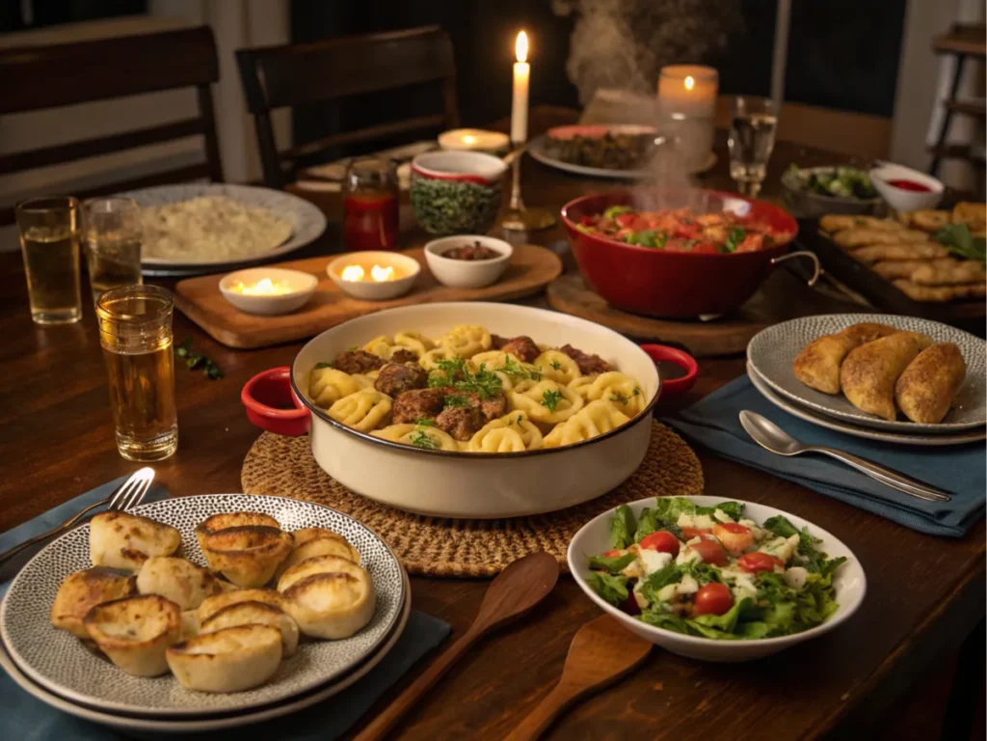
Between the patterned dinner plate at 245,195 and the woven round placemat, the lens is nearest to the woven round placemat.
The distance from the red enamel pot at 676,270 to the patterned dinner plate at 245,195 is sixty-three centimetres.
The direct distance between the woven round placemat at 465,537 and the white dish with greens at 715,576 works out to twenty-two centimetres.
The z-distance from the camera to the silver spoon at 793,447 is one hundred forty-four centimetres.
The z-distance from the camera to the spot at 934,517 is one hundred thirty-five centimetres.
Going straight from the spot at 865,410 to the spot at 579,142 covers ninety-five centimetres.
Measured from the camera, the closer of the red enamel pot and the white dish with greens is the white dish with greens.
